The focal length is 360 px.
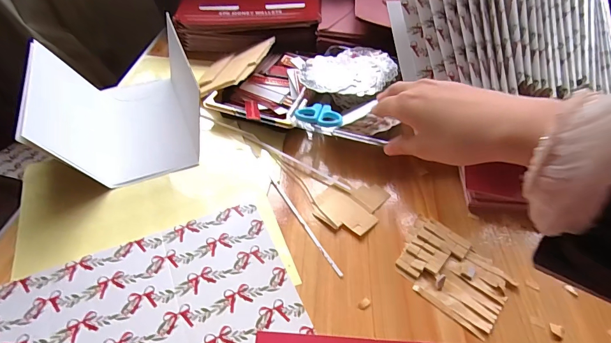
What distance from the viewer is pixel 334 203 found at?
13.37 inches

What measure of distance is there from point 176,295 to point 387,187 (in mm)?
216

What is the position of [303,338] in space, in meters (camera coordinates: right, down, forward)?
(-0.002, 0.120, 0.256)

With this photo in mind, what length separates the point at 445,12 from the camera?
34.9 centimetres

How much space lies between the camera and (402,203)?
13.64 inches

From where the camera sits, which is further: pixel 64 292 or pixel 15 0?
pixel 15 0

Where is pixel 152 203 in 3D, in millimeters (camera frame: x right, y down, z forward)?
(-145, 30, 337)

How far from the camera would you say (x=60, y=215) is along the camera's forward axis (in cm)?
32.1

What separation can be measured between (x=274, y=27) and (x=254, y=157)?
229 millimetres

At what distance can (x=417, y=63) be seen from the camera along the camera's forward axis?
0.365 m

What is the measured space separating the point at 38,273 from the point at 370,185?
29.6cm

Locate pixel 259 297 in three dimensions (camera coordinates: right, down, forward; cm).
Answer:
(-3.5, 9.7, 27.6)

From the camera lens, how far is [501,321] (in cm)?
26.8

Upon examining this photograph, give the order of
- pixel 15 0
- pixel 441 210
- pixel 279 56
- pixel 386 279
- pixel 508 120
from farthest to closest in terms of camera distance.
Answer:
pixel 15 0
pixel 279 56
pixel 441 210
pixel 386 279
pixel 508 120

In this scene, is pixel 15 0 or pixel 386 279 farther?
pixel 15 0

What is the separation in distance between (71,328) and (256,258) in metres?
0.139

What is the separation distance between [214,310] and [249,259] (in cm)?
4.8

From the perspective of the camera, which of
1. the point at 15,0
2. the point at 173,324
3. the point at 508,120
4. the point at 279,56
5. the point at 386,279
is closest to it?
the point at 508,120

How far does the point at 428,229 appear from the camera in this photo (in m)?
0.319

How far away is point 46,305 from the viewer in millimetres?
268

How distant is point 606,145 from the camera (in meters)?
0.158

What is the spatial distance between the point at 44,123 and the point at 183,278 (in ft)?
1.177

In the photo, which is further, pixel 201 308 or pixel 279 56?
pixel 279 56
